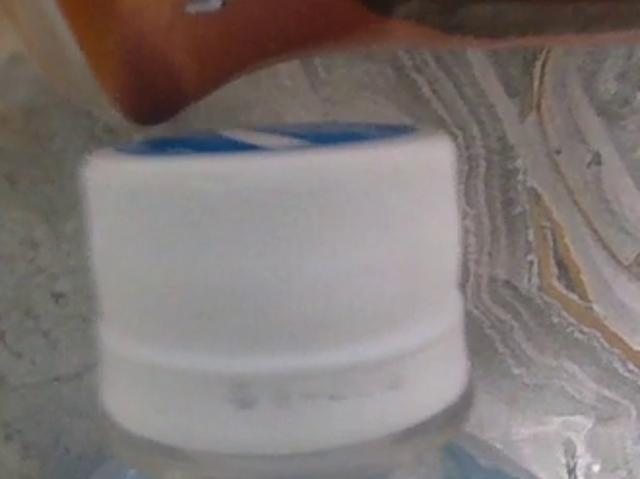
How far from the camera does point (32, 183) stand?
86mm

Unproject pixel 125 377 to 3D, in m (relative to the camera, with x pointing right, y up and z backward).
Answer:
(-0.018, -0.012, -0.068)

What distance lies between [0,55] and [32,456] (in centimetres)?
5.6

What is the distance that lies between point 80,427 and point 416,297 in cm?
5.0

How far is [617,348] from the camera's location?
12.1 cm

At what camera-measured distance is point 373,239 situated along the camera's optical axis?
0.209 ft

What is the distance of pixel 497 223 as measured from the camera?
10.9 centimetres

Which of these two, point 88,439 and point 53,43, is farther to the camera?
point 88,439

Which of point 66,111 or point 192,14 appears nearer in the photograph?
point 192,14

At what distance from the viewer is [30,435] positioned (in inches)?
3.61

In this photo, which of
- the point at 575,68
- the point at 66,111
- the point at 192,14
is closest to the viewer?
the point at 192,14

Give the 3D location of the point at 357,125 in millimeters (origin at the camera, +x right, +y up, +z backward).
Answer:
(5, 14, -98)

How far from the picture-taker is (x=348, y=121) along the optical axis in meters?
0.097

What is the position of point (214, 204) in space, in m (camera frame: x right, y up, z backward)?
(-0.008, 0.003, -0.060)

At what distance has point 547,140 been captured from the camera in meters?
0.109

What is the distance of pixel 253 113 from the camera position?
9.4 centimetres

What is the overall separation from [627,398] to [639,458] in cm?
1.3

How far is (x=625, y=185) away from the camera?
0.115m

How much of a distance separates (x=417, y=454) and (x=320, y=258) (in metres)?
0.023

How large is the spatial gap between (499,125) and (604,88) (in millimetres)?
18

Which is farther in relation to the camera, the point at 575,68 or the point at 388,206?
the point at 575,68

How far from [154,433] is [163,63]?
0.105ft

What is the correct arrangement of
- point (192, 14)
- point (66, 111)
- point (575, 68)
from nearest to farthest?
1. point (192, 14)
2. point (66, 111)
3. point (575, 68)
